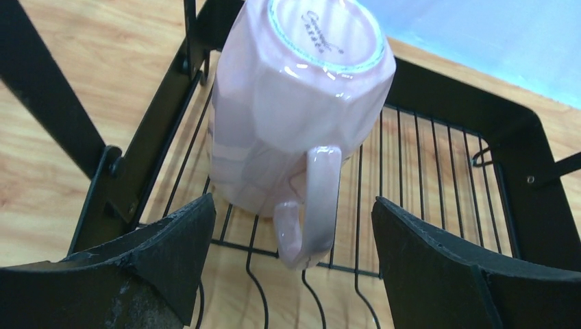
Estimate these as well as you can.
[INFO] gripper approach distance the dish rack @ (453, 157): 0.11 meters
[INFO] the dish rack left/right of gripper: right
